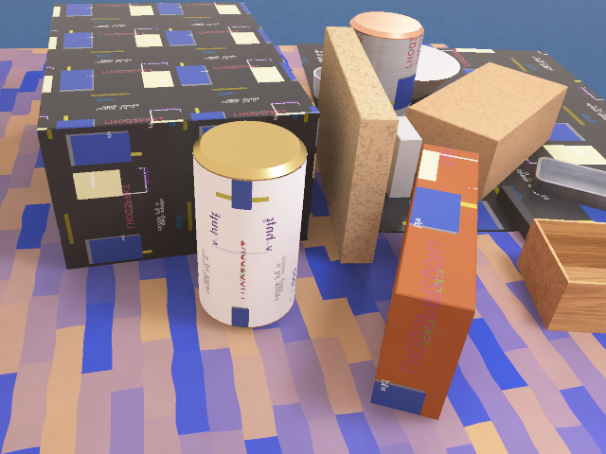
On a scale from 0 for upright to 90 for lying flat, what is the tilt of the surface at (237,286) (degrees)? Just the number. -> 0
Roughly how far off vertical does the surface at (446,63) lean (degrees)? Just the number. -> 41
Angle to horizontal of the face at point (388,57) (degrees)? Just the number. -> 90
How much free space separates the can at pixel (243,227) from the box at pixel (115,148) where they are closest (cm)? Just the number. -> 2.1
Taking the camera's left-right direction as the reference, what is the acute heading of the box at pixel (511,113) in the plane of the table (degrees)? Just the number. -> 51
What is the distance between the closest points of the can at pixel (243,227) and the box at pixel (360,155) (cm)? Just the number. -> 4.6
